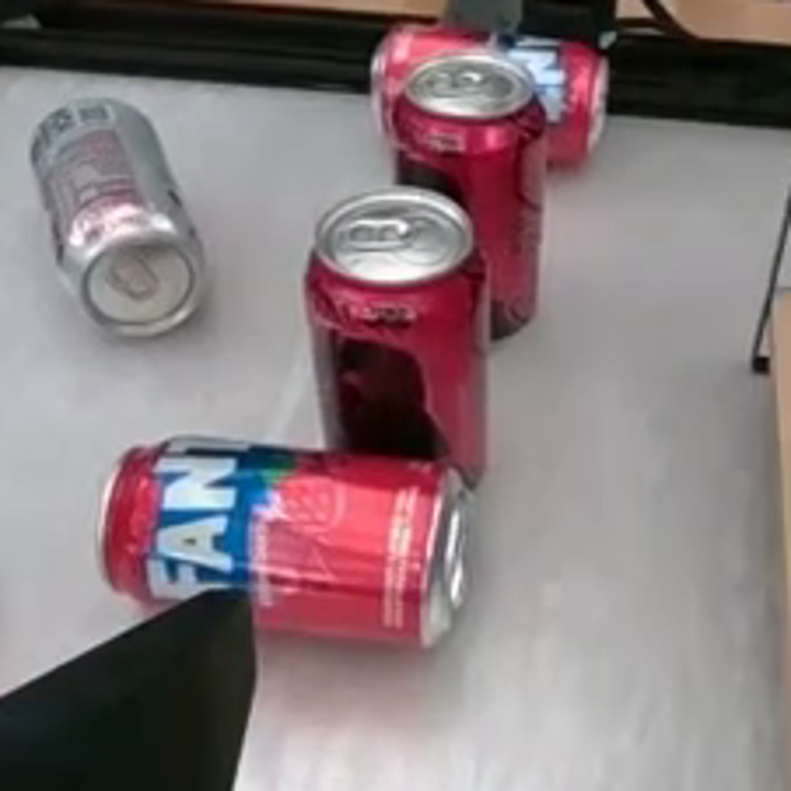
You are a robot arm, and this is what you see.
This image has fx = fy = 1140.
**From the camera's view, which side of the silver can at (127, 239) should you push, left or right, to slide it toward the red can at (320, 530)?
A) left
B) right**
A)

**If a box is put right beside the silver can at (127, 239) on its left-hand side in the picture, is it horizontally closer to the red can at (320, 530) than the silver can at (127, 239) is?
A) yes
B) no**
B)

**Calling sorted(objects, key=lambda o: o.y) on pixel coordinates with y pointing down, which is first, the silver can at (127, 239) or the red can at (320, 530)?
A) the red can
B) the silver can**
B)

